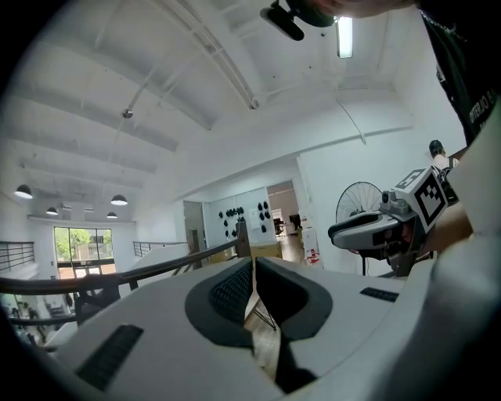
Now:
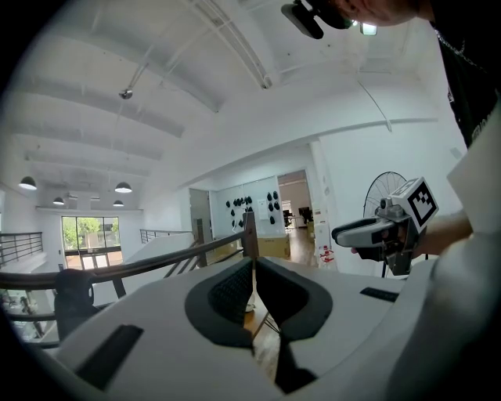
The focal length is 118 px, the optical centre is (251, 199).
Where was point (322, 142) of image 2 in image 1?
[303, 158]
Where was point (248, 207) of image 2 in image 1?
[240, 217]
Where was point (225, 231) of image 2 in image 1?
[218, 241]
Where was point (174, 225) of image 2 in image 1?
[169, 237]
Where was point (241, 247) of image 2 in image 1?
[235, 254]
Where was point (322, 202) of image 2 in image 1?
[308, 209]
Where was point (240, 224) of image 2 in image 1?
[233, 234]
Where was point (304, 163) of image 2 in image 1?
[291, 174]
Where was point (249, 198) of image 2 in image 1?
[241, 209]
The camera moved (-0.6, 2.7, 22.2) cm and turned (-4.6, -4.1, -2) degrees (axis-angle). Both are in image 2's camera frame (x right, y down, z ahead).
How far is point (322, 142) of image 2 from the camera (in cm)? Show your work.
Match in image 1: (303, 158)
Lens distortion: too large to triangulate
Estimated depth ≈ 131.2 cm
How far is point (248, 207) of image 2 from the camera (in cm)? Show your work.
Match in image 1: (240, 217)
Lens distortion: small
Without the rotation = (240, 217) rotated by (4.6, 4.1, 2) degrees = (248, 207)
Disparity in x = 248 - 248 = 0 px, too small to triangulate
Estimated depth ≈ 392.4 cm
